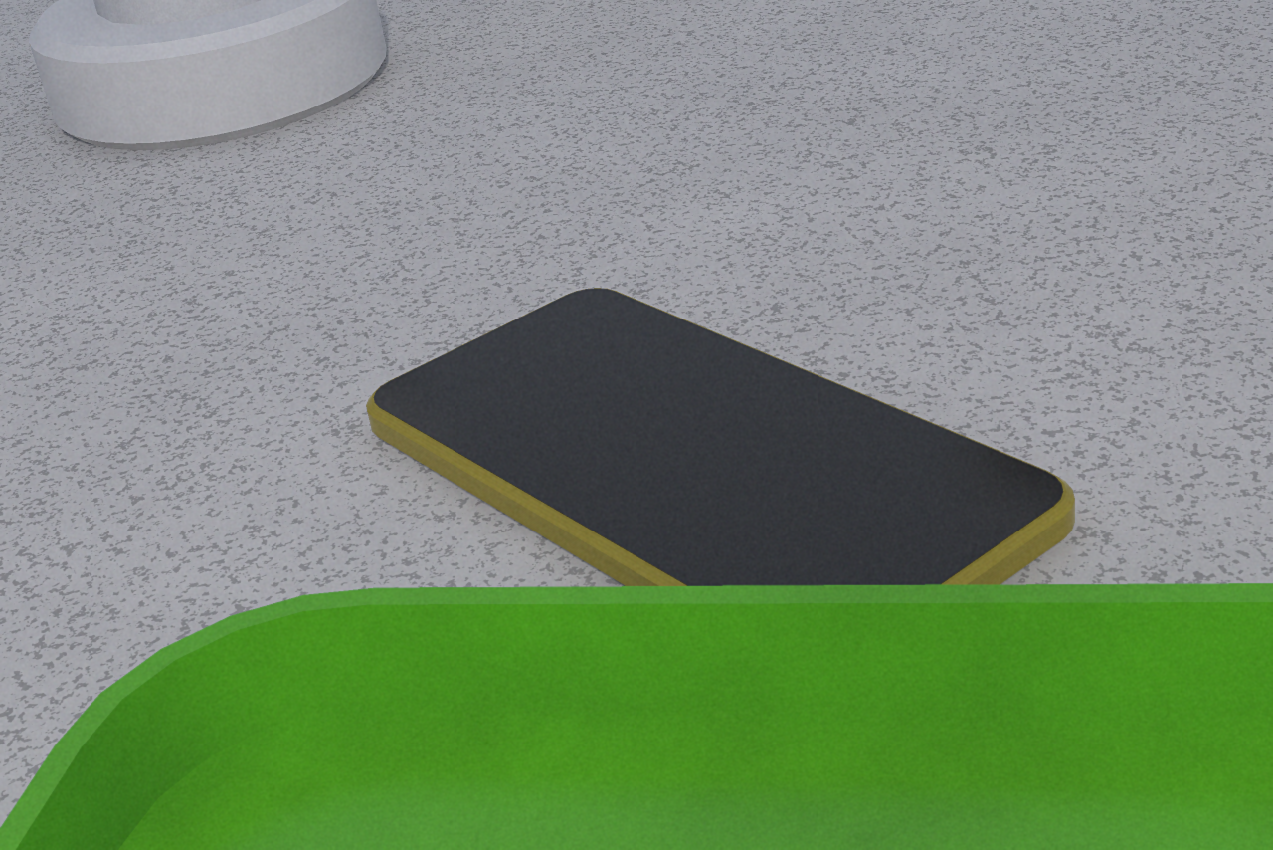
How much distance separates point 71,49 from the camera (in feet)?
1.798

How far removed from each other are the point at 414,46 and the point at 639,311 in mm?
257

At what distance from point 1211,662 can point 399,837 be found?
0.127 m

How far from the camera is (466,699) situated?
0.291 m

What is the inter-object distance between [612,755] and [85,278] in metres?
0.266

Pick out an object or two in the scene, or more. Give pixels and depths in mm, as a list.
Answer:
- phone [711,458]: 338 mm

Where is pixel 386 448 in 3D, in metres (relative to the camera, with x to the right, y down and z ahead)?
(-0.054, 0.005, 0.374)

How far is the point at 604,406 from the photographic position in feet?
1.184

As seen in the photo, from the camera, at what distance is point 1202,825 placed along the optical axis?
0.246 metres

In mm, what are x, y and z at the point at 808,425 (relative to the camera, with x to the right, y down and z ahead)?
(34, 0, 344)

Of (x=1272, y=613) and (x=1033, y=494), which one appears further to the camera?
(x=1033, y=494)

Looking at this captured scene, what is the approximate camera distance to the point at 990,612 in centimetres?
26.4

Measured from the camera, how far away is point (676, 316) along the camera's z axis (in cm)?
41.0

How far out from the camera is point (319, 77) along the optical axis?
559 millimetres

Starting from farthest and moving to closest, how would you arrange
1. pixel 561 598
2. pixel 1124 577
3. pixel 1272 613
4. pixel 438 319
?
pixel 438 319, pixel 1124 577, pixel 561 598, pixel 1272 613

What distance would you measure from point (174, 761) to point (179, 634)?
4.7cm

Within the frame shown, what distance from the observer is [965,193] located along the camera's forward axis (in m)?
0.448

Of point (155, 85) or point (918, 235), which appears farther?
point (155, 85)
